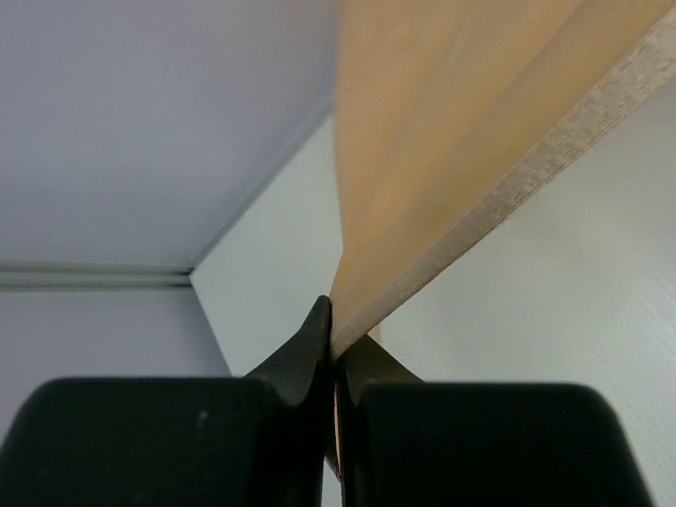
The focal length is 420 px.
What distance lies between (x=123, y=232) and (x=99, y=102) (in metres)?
0.20

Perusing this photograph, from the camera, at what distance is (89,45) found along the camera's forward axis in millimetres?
350

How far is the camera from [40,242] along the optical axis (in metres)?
0.49

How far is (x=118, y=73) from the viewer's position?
0.38m

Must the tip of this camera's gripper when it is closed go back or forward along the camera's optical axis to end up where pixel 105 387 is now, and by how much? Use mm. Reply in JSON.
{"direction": "back", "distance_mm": 115}

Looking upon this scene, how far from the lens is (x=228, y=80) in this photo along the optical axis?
0.44 m

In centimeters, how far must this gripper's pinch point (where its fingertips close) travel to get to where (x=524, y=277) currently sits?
32.0

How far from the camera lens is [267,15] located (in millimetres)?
401

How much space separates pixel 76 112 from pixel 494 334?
1.520ft

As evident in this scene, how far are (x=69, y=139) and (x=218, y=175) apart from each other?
174 millimetres

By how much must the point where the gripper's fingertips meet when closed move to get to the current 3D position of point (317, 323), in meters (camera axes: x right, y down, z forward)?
(-0.003, 0.001, -0.033)

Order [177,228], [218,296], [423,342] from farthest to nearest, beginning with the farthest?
[218,296] → [177,228] → [423,342]

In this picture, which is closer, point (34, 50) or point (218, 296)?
point (34, 50)

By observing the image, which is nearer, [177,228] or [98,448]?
[98,448]

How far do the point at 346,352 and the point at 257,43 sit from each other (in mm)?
411

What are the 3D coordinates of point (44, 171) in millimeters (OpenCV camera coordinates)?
(-304, -87, 424)

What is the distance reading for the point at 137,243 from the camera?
1.887 ft

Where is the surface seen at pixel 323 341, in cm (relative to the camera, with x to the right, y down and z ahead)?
(-0.4, 2.1, 10.2)

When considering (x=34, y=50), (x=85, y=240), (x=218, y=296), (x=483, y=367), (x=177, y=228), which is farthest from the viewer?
(x=218, y=296)

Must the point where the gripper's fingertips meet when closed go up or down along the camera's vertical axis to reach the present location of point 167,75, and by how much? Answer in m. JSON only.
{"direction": "up", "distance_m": 0.195}

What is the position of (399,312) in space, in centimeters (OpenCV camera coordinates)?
(7.1, 6.6, 48.4)

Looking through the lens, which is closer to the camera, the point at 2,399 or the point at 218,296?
the point at 2,399

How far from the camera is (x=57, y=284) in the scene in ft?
1.78

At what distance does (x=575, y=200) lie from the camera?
38.9cm

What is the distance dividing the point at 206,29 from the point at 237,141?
0.14 m

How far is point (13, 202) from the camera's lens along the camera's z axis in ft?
1.43

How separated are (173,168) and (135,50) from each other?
15.3cm
